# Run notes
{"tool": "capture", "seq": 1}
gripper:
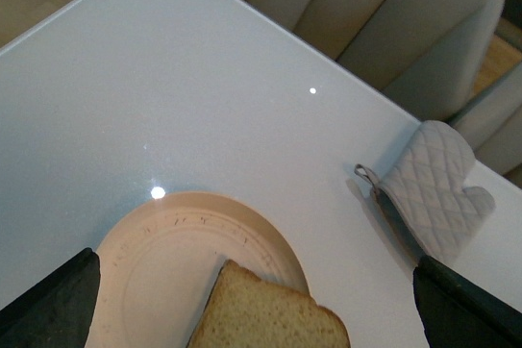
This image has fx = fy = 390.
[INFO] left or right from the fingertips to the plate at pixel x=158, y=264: left
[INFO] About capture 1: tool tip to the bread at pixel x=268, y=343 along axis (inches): 5.6
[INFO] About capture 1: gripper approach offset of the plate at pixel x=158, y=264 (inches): 8.1
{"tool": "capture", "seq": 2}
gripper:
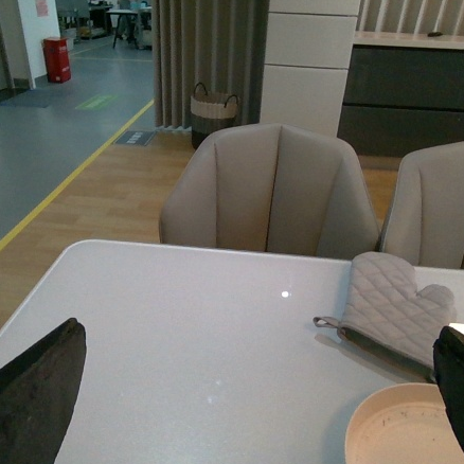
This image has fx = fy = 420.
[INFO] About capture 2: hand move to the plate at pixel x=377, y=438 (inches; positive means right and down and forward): 6.4, 13.3, 8.4
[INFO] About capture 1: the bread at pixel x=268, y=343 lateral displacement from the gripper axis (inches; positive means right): 1.3
